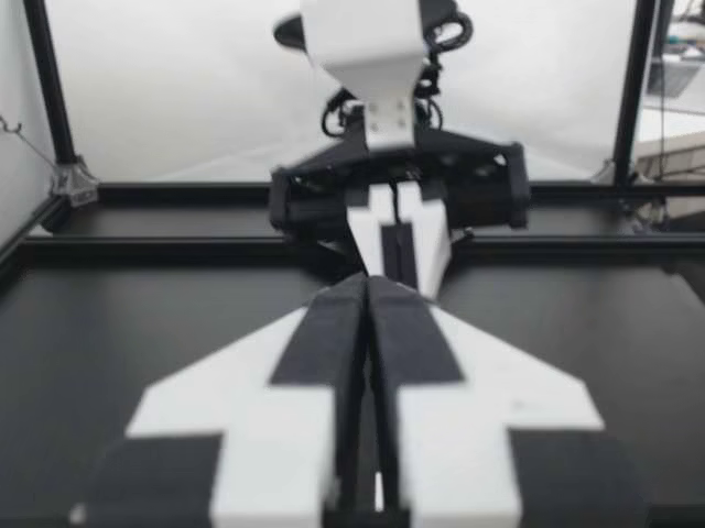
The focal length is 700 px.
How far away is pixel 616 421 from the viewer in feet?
1.771

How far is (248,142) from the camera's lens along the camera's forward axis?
101.0 centimetres

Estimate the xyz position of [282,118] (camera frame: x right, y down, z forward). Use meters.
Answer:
(-0.131, -0.204, 1.004)

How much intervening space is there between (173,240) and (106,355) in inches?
8.24

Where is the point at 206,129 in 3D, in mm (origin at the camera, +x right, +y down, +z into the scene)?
(-236, -185, 987)

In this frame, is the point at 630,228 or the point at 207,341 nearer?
the point at 207,341

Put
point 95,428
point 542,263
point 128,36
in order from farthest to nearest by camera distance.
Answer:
1. point 128,36
2. point 542,263
3. point 95,428

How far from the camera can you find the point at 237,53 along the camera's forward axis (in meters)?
0.947

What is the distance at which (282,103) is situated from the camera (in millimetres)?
994

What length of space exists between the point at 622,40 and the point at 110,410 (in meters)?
0.722

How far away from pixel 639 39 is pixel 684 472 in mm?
555

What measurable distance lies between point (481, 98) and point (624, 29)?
19.5cm

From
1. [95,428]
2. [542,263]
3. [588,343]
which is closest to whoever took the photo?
[95,428]

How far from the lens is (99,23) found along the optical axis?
35.04 inches

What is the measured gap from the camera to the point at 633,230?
84.0 centimetres

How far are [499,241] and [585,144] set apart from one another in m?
0.254

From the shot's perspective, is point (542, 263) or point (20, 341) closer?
point (20, 341)

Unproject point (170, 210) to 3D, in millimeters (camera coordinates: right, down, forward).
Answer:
(-265, -65, 912)

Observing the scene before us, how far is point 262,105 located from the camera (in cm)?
98.9

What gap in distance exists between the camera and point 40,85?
0.885 m

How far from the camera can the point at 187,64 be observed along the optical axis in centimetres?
93.9

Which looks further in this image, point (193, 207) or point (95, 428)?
point (193, 207)

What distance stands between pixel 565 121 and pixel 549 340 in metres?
0.409
